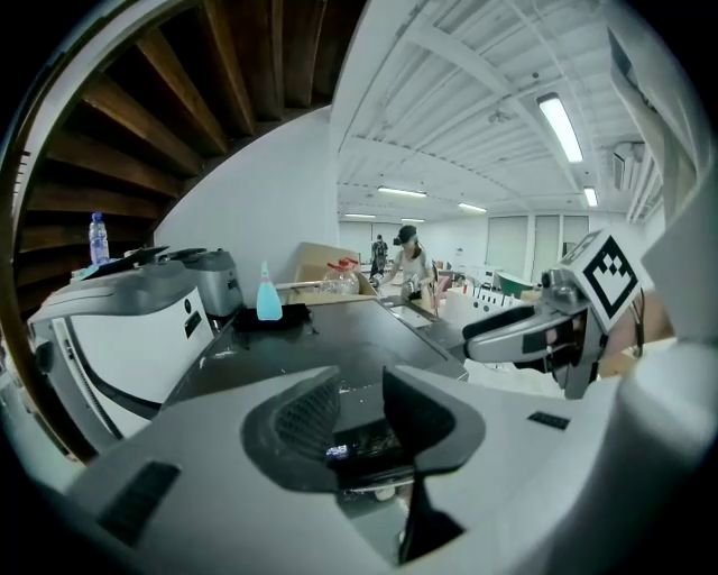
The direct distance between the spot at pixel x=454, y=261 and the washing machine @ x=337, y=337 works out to 625 centimetres.
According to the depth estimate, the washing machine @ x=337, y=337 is 44 centimetres from the camera.
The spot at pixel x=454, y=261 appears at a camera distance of 556 centimetres.
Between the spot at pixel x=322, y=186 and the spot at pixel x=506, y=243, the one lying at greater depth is the spot at pixel x=506, y=243.
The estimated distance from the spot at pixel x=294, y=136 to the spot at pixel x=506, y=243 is 588 centimetres.
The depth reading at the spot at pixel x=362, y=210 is 560 centimetres.
